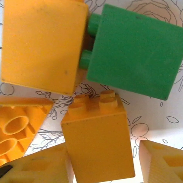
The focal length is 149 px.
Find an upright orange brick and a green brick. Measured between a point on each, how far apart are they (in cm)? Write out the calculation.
Upright orange brick: at (98, 141), depth ≈ 7.2 cm
Green brick: at (135, 50), depth ≈ 6.2 cm
Offset in the image plane ≈ 4.4 cm
Depth offset = 7.2 − 6.2 = 1.0 cm
Straight-line distance = √(offset in the image plane² + depth offset²) = √(4.4² + 1.0²) = 4.5 cm
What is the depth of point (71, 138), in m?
0.071
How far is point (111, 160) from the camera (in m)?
0.075
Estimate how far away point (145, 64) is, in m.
0.063
